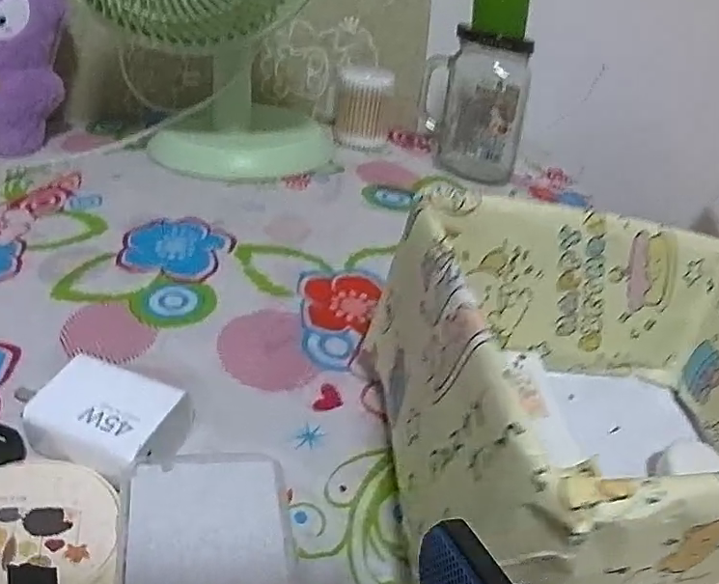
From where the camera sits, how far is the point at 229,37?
40.8 cm

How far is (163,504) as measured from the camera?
17.6cm

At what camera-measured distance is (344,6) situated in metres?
0.58

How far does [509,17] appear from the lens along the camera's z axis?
475 millimetres

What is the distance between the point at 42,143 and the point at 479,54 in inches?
16.73

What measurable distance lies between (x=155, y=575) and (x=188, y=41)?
1.247 ft

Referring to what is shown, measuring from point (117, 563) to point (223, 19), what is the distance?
0.36m

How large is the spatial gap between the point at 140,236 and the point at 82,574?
263mm

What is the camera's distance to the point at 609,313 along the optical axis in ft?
0.92

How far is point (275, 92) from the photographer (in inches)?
24.50

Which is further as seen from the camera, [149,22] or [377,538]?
[149,22]

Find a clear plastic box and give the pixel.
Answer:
(210, 570)

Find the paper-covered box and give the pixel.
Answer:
(635, 474)

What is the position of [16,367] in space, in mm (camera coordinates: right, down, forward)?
(-167, 35, 256)

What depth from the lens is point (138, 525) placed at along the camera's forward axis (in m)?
0.17

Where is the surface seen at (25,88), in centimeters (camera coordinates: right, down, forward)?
(-29.8, -20.3, 47.3)

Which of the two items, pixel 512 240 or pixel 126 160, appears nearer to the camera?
pixel 512 240

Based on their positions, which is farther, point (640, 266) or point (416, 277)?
point (640, 266)

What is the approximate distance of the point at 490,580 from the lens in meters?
0.09
